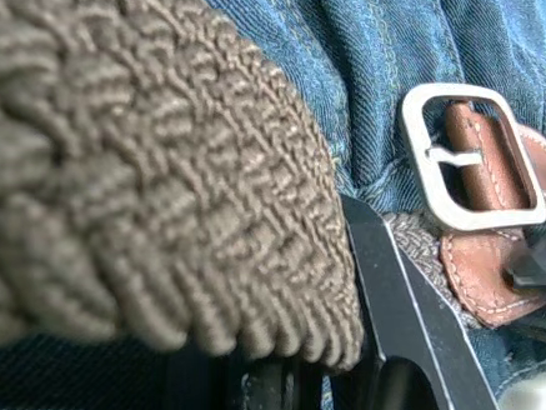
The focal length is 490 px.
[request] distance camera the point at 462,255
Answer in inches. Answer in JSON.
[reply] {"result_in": 5.1}
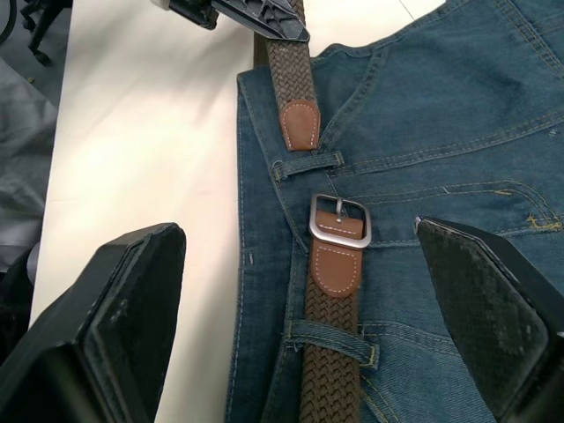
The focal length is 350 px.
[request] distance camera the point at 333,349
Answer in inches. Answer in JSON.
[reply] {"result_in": 6.3}
